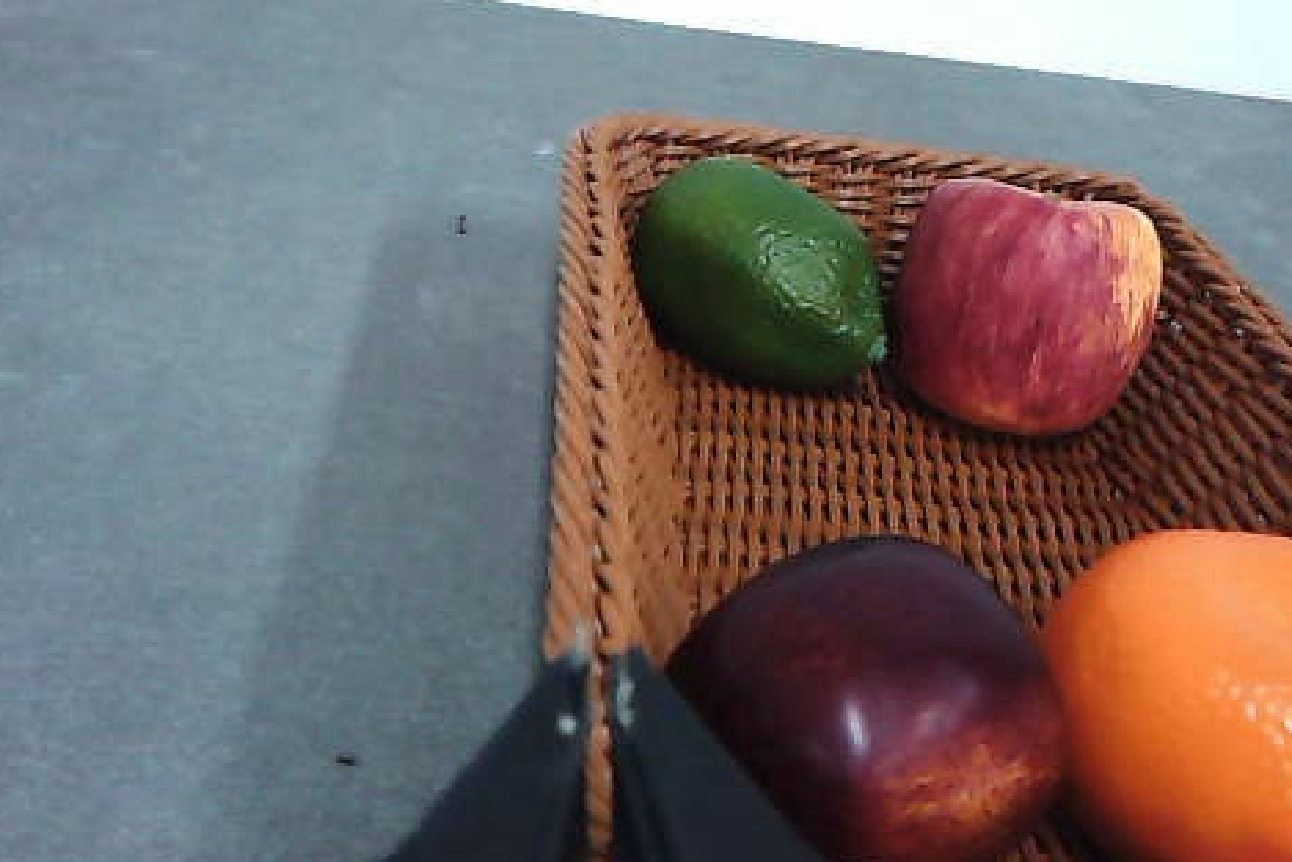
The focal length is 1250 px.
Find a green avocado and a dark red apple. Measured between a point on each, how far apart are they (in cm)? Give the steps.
Green avocado: pixel (756, 274), depth ≈ 34.9 cm
Dark red apple: pixel (871, 681), depth ≈ 19.9 cm
Difference in the image plane ≈ 7.9 cm
Depth difference = 34.9 - 19.9 = 15.0 cm
Distance = √(difference in the image plane² + depth difference²) = √(7.9² + 15.0²) = 17.0 cm
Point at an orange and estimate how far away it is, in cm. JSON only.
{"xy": [1257, 692], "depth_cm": 21.1}
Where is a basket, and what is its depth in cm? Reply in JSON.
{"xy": [695, 475], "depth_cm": 33.6}
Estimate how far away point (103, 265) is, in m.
0.41
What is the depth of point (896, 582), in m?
0.21
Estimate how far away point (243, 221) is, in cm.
44.6
